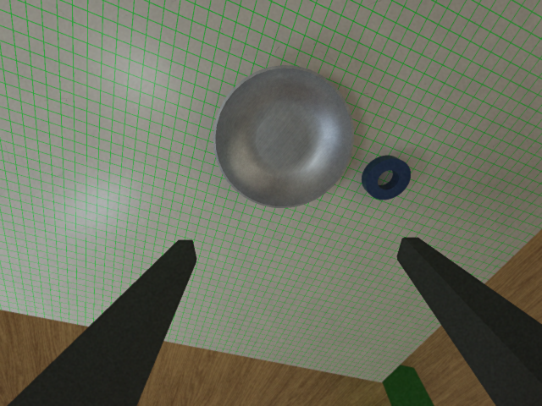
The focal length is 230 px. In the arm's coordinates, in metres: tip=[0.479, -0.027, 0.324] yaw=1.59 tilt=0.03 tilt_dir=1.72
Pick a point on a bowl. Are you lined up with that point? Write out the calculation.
Bowl: pixel (283, 136)
Spot straight below the gripper: (276, 141)
Error right in the image ~ 0.010 m
Error up in the image ~ 0.008 m
Image right, in the arm's axes = (cos(yaw), sin(yaw)) = (cos(1.59), sin(1.59)) = (-0.019, 1.000)
Image up, in the arm's axes = (-sin(yaw), cos(yaw)) = (-1.000, -0.019)
Move = error right * image right + error up * image up = 0.010 * (-0.019, 1.000) + 0.008 * (-1.000, -0.019) = (-0.008, 0.010) m
Target = tip + move = (0.479, -0.027) + (-0.008, 0.010) = (0.471, -0.017) m
Distance to move = sqrt((-0.008)**2 + 0.010**2) = 0.013 m
Lined up (within 0.02 m)? 0.013 < 0.02, so yes
